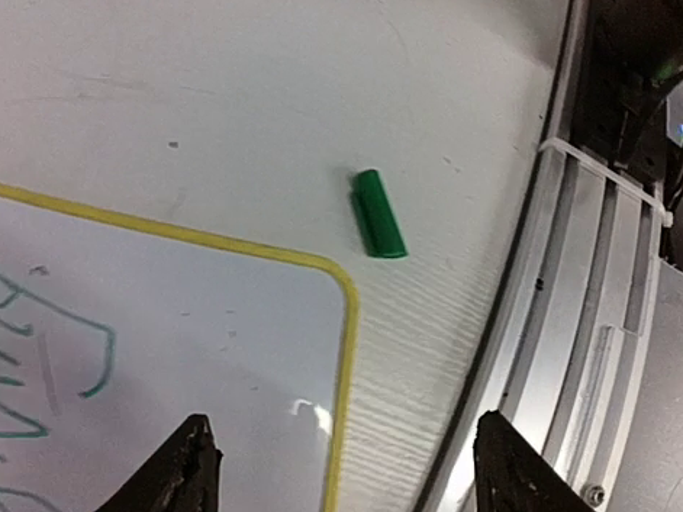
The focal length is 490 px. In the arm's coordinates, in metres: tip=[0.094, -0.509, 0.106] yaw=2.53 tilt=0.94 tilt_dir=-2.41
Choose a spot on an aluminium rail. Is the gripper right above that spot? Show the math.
Aluminium rail: at (596, 253)
Where the gripper would land: (280, 424)
Error right in the image ≈ 0.159 m
Error up in the image ≈ 0.078 m
Image right, in the arm's axes = (cos(yaw), sin(yaw)) = (cos(2.53), sin(2.53)) = (-0.819, 0.574)
Image up, in the arm's axes = (-sin(yaw), cos(yaw)) = (-0.574, -0.819)
Move = error right * image right + error up * image up = 0.159 * (-0.819, 0.574) + 0.078 * (-0.574, -0.819) = (-0.175, 0.027) m
Target = tip + move = (0.094, -0.509) + (-0.175, 0.027) = (-0.081, -0.482) m
Length of the move = sqrt((-0.175)^2 + 0.027^2) = 0.177 m
Lined up (within 0.02 m)? 0.177 >= 0.02, so no
